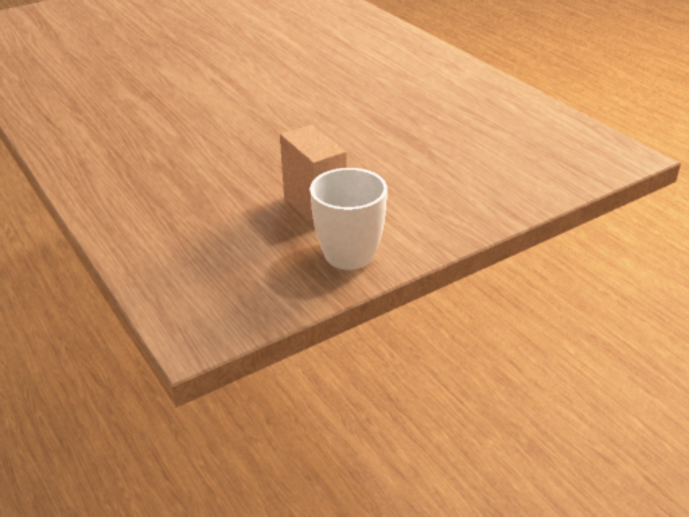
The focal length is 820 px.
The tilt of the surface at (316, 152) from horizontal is 1°.
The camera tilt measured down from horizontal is 37°.
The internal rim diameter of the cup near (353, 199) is 70 mm.
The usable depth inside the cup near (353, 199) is 81 mm.
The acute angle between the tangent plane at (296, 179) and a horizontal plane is 90°.
